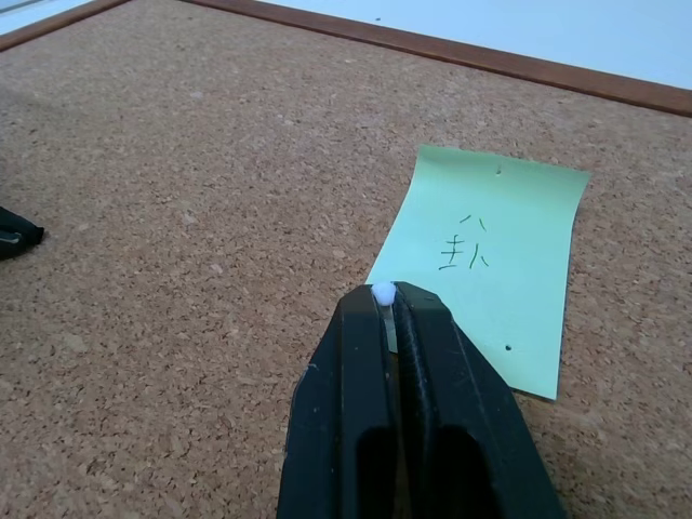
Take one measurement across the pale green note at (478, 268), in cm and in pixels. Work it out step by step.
Actual size ≈ 5.1 cm
Edge pixels: (380, 250), (567, 285)
Size in the image = sqrt((567 - 380)^2 + (285 - 250)^2) = 190 px
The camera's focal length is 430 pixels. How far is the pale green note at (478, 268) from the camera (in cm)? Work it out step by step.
Depth = focal length * actual size / size in the image = 430 * 5.1 / 190 = 11.5 cm
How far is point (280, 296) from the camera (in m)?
0.12
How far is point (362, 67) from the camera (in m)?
0.20
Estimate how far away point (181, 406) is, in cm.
9.8
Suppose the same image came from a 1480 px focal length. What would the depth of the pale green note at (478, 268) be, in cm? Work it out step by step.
Depth = focal length * actual size / size in the image = 1480 * 5.1 / 190 = 39.7 cm
